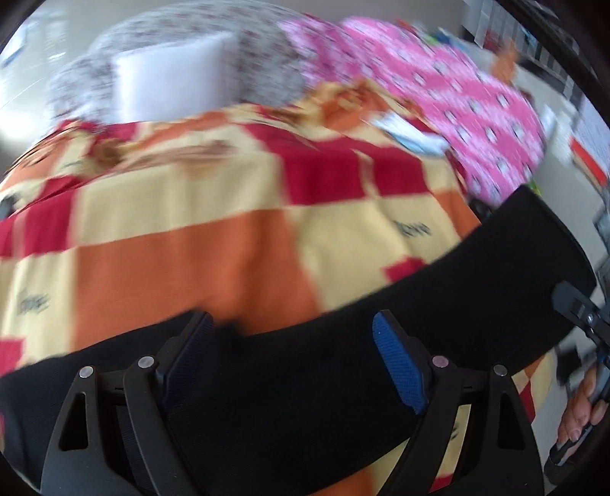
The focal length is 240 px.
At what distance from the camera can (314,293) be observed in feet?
0.679

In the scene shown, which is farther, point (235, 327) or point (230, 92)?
point (230, 92)

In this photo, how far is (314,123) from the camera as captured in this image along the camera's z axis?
1.837 ft

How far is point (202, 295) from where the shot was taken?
0.190m

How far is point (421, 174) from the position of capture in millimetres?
323

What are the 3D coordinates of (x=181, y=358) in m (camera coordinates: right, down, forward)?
(-0.042, 0.041, 0.075)

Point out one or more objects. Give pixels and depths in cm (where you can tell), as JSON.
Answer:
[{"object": "black pants", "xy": [343, 363]}, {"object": "white block", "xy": [172, 88], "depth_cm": 47.7}, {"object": "pink patterned cloth", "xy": [458, 115], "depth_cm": 55.9}]

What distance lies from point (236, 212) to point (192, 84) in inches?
21.75

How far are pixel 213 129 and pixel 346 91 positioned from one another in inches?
16.29

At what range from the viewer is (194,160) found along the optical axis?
0.230 m

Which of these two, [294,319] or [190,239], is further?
[190,239]

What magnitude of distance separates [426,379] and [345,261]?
17.8 cm

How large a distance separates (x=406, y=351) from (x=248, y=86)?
855mm

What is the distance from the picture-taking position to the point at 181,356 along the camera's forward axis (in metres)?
0.075

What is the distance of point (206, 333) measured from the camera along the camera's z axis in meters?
0.099

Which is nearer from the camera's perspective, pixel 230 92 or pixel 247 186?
pixel 247 186

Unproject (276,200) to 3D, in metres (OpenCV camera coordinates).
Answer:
(-0.017, -0.052, 0.245)

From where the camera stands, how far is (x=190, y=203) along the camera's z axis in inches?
8.55
